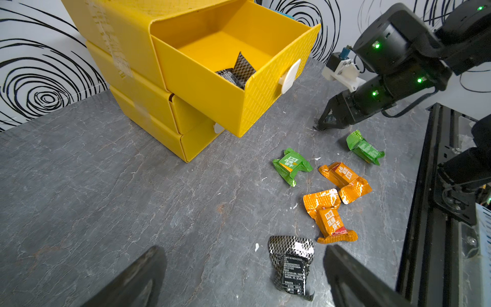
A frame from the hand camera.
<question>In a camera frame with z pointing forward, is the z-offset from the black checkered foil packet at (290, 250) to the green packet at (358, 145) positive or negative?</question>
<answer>positive</answer>
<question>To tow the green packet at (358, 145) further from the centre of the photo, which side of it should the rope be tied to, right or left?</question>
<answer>right</answer>
